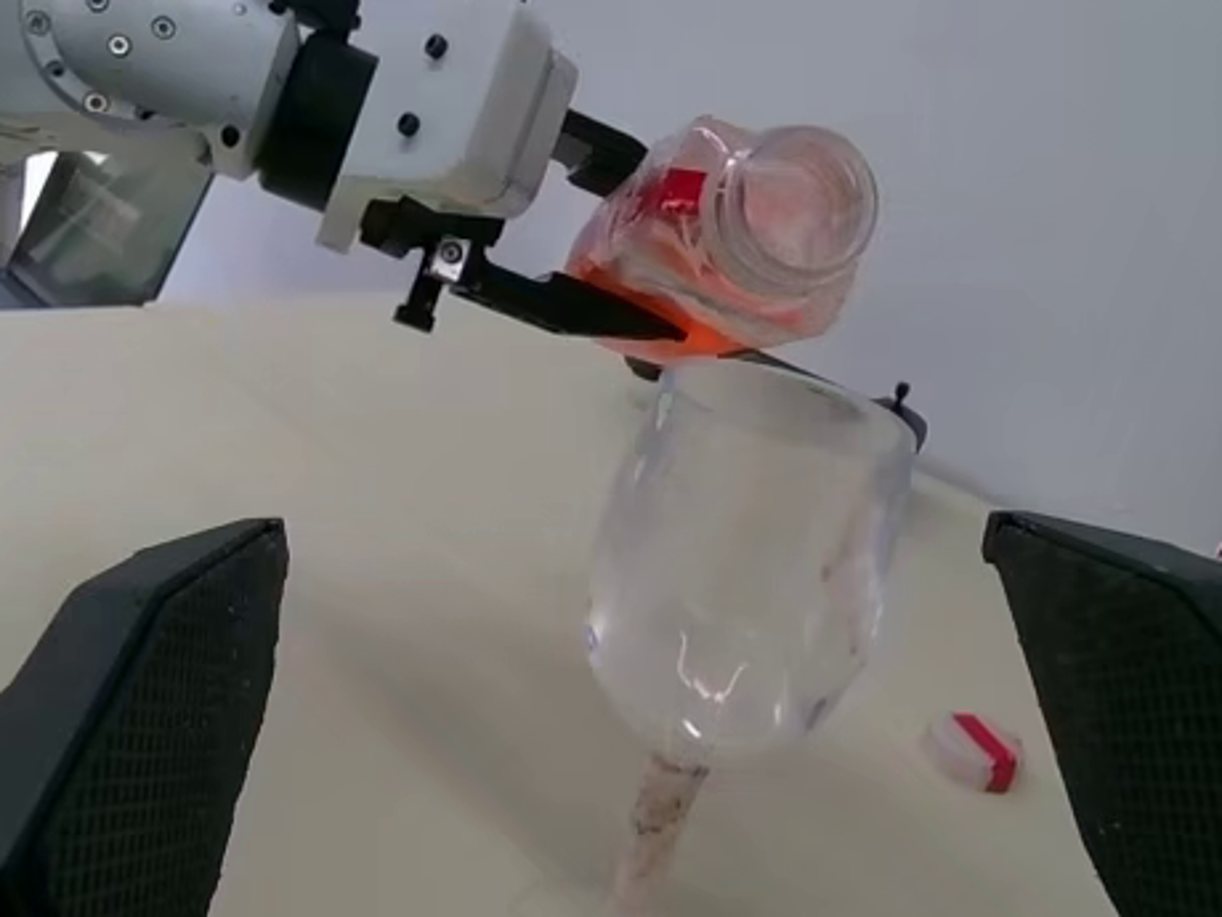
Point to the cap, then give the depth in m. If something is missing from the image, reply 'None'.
x=973, y=748, 0.405 m

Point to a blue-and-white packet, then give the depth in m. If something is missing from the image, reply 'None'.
None

